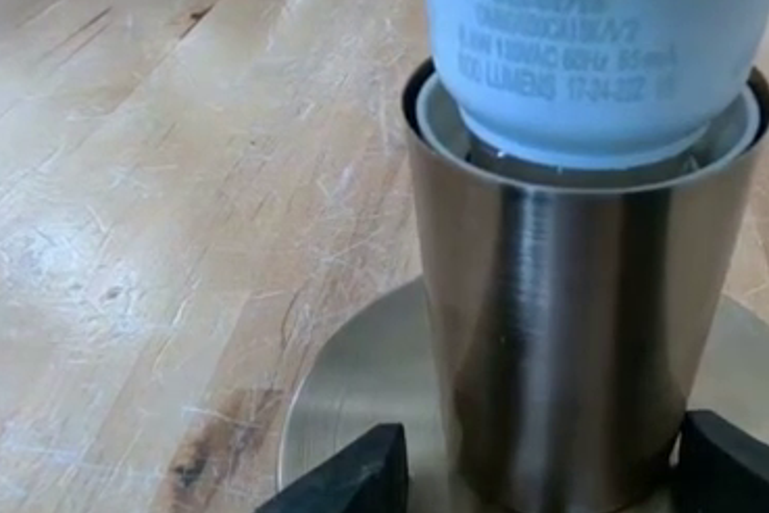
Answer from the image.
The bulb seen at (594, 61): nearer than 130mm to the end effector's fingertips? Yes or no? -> yes
